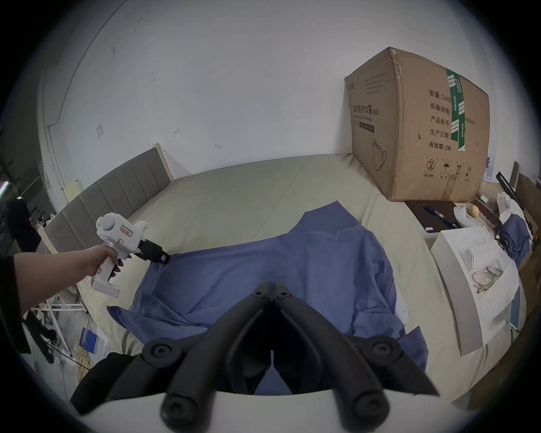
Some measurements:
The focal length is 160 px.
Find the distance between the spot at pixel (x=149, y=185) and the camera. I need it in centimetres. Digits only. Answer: 103.9
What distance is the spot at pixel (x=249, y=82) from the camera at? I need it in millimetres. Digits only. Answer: 761
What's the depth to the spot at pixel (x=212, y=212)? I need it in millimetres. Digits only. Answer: 595
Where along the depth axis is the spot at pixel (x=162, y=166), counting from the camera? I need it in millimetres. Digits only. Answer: 1164
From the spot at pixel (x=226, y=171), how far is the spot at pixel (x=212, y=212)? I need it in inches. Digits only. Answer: 19.9
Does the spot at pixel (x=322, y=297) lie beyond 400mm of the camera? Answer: Nope.
